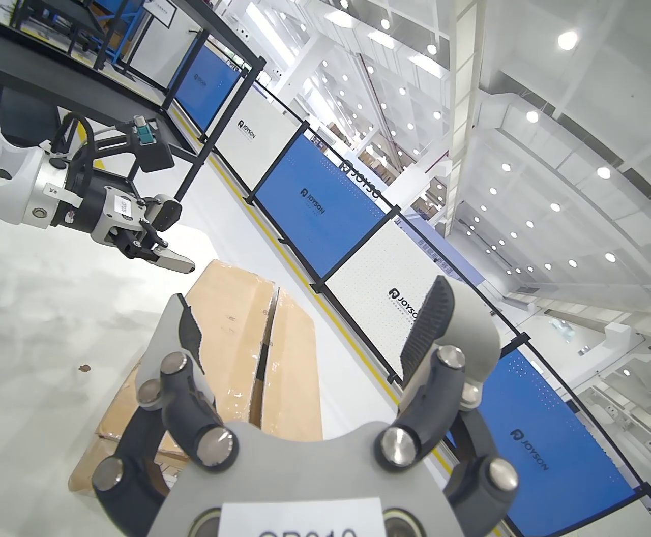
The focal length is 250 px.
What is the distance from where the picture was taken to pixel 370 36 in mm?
4967

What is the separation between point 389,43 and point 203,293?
692.9 centimetres

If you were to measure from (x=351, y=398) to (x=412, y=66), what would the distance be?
21.291ft

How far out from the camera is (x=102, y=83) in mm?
677

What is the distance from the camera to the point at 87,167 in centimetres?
25.4

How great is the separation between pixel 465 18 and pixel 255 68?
5.15 metres

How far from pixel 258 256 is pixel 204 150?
1.48 metres

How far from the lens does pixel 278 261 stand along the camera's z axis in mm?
2425

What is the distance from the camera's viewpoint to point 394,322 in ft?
7.53

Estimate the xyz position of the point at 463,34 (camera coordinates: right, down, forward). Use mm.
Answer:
(2430, -3957, 3729)

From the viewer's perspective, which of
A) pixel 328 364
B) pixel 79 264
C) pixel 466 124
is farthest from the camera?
pixel 466 124

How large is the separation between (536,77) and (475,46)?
1654 mm

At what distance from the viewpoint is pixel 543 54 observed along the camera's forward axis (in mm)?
4033

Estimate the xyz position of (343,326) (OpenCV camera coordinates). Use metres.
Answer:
(0.228, 0.594, 2.461)

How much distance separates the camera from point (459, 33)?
3669mm

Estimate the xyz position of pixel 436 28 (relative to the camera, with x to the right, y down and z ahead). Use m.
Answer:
(2.179, -4.471, 4.148)

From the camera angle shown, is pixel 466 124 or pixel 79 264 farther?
pixel 466 124

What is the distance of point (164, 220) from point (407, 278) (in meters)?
2.12

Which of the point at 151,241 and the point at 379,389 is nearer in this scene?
the point at 151,241

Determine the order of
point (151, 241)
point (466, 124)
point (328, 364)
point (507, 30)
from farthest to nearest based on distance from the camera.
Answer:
point (466, 124) → point (507, 30) → point (328, 364) → point (151, 241)

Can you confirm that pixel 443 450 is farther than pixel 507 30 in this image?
No

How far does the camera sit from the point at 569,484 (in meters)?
1.66

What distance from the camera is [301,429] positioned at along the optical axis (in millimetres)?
316
